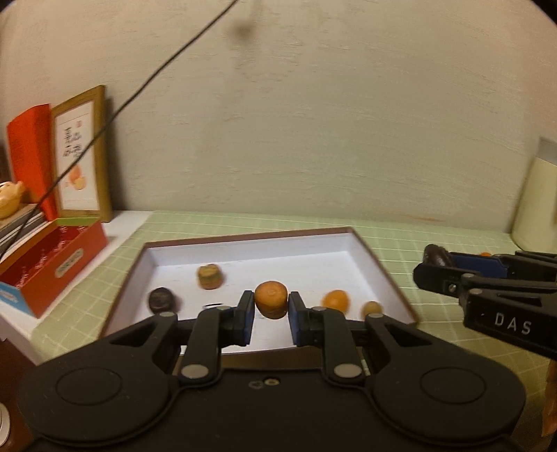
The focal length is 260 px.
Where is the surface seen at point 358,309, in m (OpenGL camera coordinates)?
(0.106, -0.092, -0.303)

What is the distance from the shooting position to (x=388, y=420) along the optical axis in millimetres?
42

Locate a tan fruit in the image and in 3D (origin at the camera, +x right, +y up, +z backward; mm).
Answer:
(209, 275), at (-85, -53, -335)

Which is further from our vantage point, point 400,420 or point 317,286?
point 317,286

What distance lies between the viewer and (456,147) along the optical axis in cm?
42.8

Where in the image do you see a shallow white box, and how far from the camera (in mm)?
(379,268), 315 mm

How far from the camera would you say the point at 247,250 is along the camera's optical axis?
0.396m

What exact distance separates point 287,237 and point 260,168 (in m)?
0.205

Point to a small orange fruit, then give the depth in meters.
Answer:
(271, 301), 0.140 meters

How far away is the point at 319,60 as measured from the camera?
40.7cm

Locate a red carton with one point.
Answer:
[52, 264]

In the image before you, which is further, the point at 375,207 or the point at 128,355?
the point at 375,207

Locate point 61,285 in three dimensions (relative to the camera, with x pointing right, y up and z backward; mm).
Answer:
(-357, -84, -321)

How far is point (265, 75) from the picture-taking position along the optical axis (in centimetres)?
43.7

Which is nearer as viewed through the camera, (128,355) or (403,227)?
(128,355)

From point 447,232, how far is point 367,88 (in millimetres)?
341

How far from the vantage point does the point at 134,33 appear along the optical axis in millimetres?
405

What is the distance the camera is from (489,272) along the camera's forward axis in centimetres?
14.1

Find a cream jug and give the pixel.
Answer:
[538,205]

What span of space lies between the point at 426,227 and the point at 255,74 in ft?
1.557

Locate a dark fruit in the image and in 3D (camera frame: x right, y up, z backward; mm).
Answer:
(161,299), at (-138, -78, -290)

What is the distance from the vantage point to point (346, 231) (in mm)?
401

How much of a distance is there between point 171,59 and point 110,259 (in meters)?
0.366
